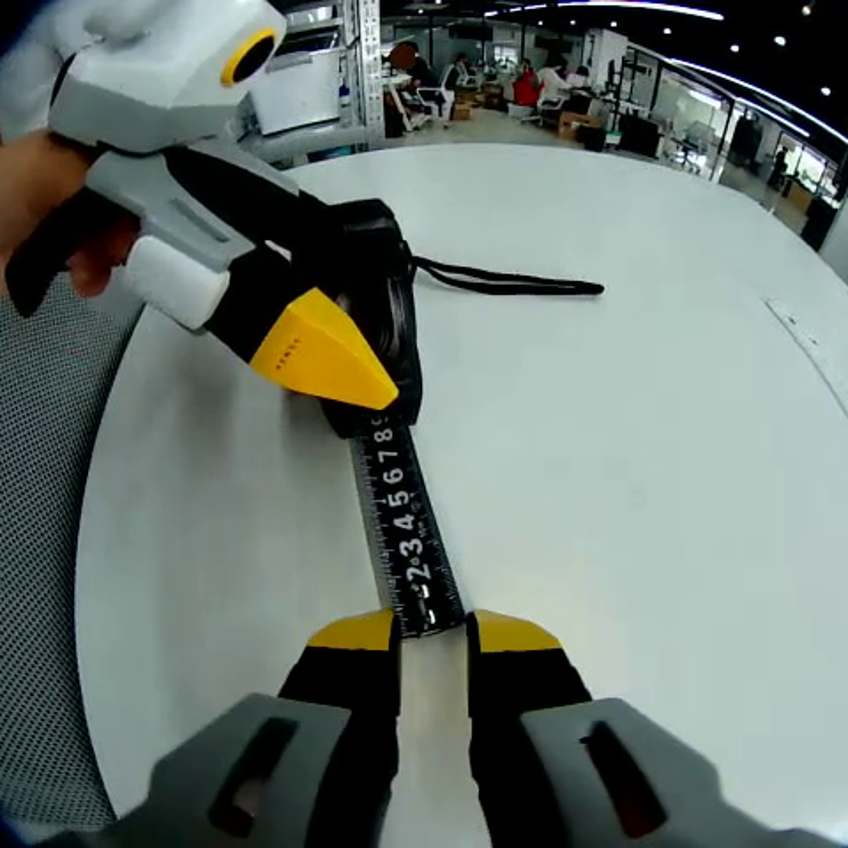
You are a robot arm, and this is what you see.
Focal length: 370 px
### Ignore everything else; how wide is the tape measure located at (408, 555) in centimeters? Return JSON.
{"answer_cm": 2.5}

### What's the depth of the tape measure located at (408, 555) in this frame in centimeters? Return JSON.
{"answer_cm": 12.5}

